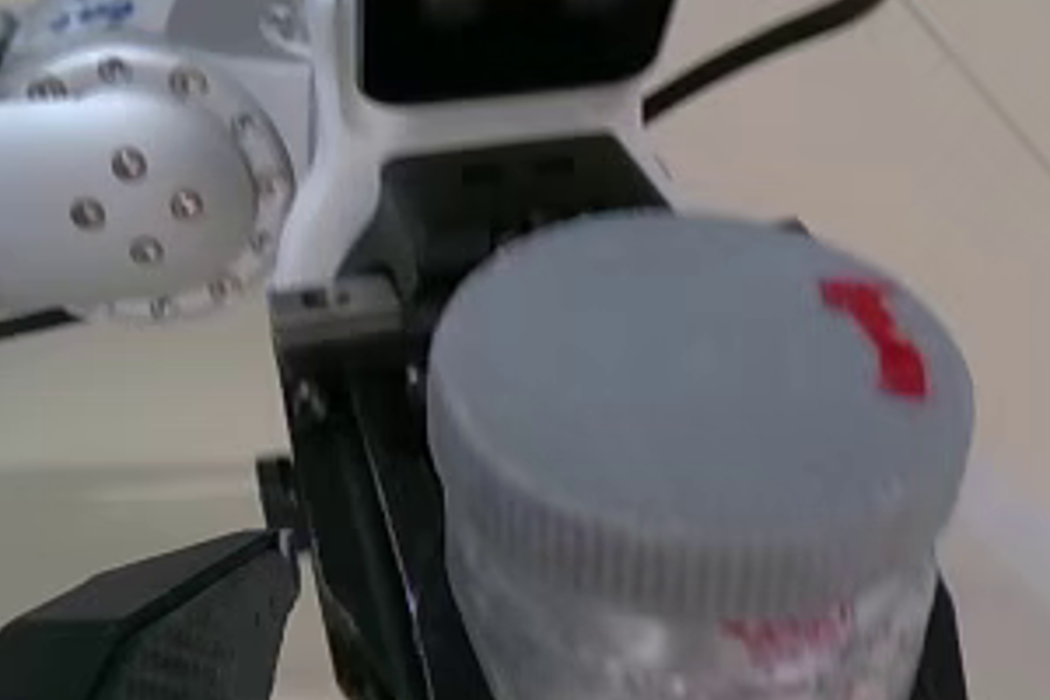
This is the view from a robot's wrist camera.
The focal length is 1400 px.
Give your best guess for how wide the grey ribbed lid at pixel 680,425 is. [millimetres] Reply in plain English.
It measures about 44mm.
